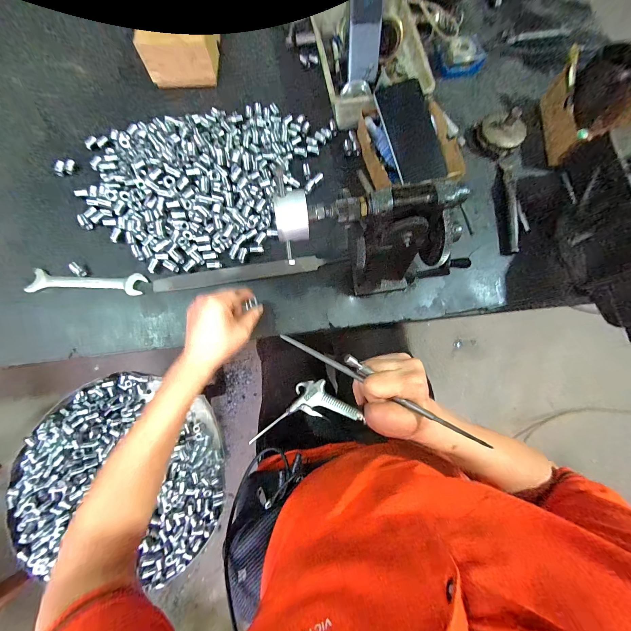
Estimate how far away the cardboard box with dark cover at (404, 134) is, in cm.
44.8
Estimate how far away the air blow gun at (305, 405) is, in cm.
48.8
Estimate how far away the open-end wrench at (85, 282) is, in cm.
40.7
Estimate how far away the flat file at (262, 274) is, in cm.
41.5
